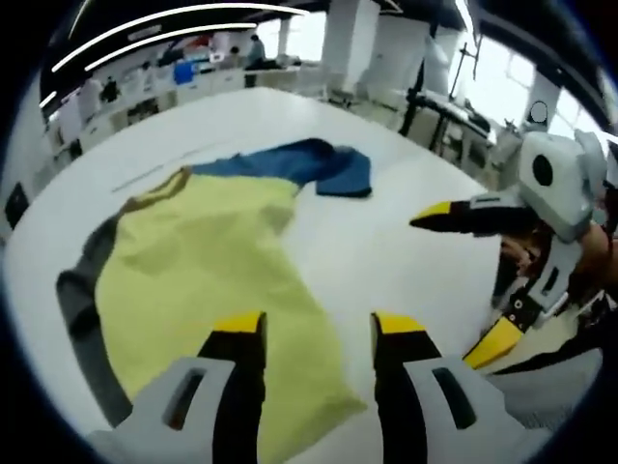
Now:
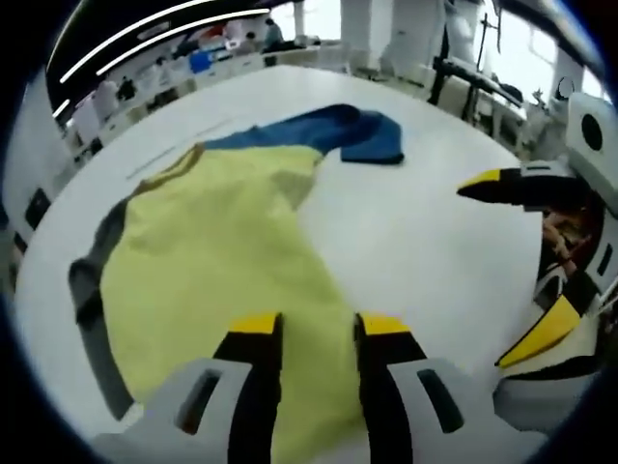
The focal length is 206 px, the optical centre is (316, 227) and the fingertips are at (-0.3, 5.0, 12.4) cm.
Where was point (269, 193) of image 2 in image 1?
[253, 222]
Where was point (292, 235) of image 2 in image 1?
[278, 261]
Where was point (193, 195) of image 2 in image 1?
[182, 219]
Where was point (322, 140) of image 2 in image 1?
[299, 173]
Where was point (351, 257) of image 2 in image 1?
[326, 279]
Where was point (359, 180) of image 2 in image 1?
[332, 212]
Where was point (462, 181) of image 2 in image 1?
[415, 213]
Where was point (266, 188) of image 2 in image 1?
[250, 217]
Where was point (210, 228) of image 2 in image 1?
[202, 252]
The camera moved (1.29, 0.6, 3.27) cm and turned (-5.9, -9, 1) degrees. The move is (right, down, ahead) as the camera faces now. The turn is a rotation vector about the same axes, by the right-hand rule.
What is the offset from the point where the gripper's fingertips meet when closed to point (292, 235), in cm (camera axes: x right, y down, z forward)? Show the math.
Same point in image 1: (278, 261)
Lens distortion: small
With the camera's turn undone = (278, 261) rotated by (5.9, 9, -1) degrees = (311, 239)
Parallax in x = 311 - 292 = 19 px
Pixels from centre = 311 - 316 = -5 px
Depth = (focal length * move right - pixels from centre * move ahead) / parallax = (206 * 1.29 - (-5) * 3.27) / 19 = (265.74 - (-16.35)) / 19 = 282.09 / 19 = 14.8 cm
Right of the camera = (x - centre x) * depth / focal length = (292 - 316) * 14.8 / 206 = -1.7 cm
Down from the camera = (y - centre y) * depth / focal length = (235 - 227) * 14.8 / 206 = 0.6 cm
From the fingertips = (right, down, depth) - fingertips = (-1.7, 0.6, 14.8) - (-0.3, 5.0, 12.4) = (-1.4, -4.4, 2.4) cm
Would closing now pinch that exact spot? no
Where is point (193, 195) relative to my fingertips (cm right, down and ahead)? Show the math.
Same point in image 1: (182, 219)
Lens distortion: too large to triangulate
Depth ≈ 20.7 cm
Right of the camera ≈ -14.4 cm
Down from the camera ≈ -3.7 cm
From the fingertips = (right, down, depth) - fingertips = (-14.4, -3.7, 20.7) - (-0.3, 5.0, 12.4) = (-14.1, -8.7, 8.3) cm
Would closing now pinch that exact spot? no
